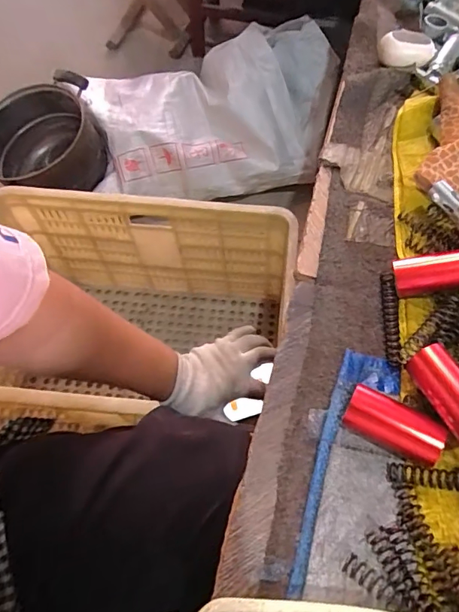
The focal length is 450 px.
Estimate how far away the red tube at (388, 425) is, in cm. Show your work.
Endpoints: (348, 402), (442, 451)
Physical size: about 6.9 cm
Size in the image = sqrt((442 - 348)^2 + (451 - 402)^2) = 106 px
Depth = focal length * physical size / size in the image = 450 * 6.9 / 106 = 29.3 cm
